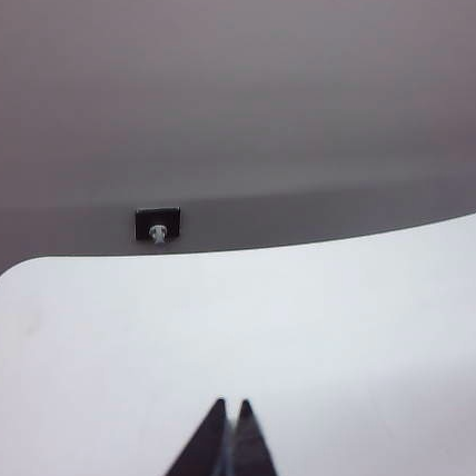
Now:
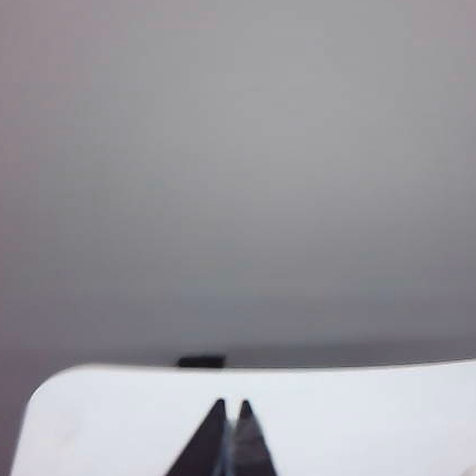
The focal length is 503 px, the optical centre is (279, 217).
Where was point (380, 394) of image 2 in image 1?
[317, 268]
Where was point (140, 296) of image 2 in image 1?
[89, 159]
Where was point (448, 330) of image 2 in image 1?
[393, 180]
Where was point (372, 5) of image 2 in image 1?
out of view
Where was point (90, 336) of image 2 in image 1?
[44, 197]
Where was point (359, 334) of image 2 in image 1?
[309, 186]
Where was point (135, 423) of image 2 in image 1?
[93, 309]
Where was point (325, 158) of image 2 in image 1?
[275, 14]
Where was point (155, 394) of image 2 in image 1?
[110, 280]
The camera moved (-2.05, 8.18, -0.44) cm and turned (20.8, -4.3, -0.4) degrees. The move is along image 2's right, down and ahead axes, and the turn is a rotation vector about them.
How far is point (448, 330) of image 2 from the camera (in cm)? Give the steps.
In image 1: (393, 180)
Lens distortion: small
Without the rotation = (393, 180) rotated by (-20.8, 4.3, 0.4) degrees = (439, 369)
Parallax in y = 369 − 330 = 39 px
Pixels from centre = 369 − 217 = 152 px
Depth = (focal length × move down − pixels from centre × move ahead) / parallax = (503 × 8.18 − 152 × (-0.44)) / 39 = (4114.54 − (-66.88)) / 39 = 4181.42 / 39 = 107.2 cm
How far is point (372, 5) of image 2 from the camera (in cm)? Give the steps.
In image 1: out of view, so can't triangulate
Depth by eye ≈ 72.8 cm
